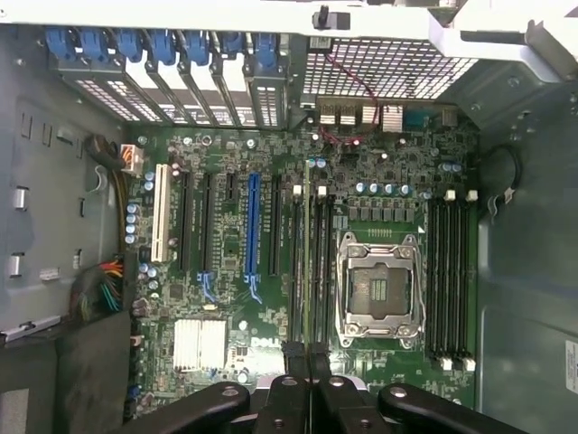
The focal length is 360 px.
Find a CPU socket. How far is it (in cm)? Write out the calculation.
Location: (377, 297)
Endpoints: (379, 244), (379, 337)
Size in pixels = 337 - 244 = 93 px
Real size ≈ 8.3 cm
Distance from the camera = focal length × real size / size in pixels = 360 × 8.3 / 93 = 32.1 cm
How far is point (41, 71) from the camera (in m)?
0.217
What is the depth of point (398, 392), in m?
0.102
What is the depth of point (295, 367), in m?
0.125
